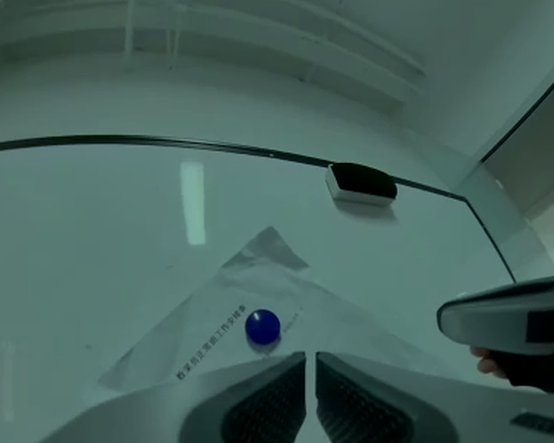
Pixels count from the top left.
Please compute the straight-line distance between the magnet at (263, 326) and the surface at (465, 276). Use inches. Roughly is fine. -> Around 14 in
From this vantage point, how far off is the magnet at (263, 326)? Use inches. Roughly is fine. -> Around 7 in
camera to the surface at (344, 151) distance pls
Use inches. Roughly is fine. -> Around 43 in
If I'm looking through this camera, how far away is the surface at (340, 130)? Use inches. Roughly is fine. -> Around 50 in
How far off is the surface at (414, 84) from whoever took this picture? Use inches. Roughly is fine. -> Around 70 in
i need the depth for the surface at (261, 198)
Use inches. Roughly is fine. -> Around 11 in
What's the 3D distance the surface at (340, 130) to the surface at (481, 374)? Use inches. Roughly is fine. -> Around 53 in
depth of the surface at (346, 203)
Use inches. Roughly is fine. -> Around 12 in
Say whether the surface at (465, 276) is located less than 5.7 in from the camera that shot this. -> No
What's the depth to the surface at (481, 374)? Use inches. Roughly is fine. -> Around 7 in
